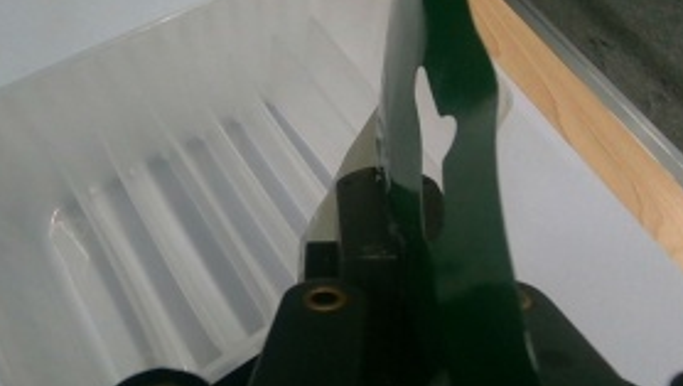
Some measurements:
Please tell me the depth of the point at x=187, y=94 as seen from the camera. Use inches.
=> 11.4
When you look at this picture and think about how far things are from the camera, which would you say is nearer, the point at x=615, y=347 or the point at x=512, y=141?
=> point at x=615, y=347
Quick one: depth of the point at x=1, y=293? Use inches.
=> 8.4
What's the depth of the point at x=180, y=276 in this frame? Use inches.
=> 11.3
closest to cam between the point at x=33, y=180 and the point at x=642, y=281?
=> point at x=33, y=180
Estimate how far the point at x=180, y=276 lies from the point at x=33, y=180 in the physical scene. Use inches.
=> 3.5
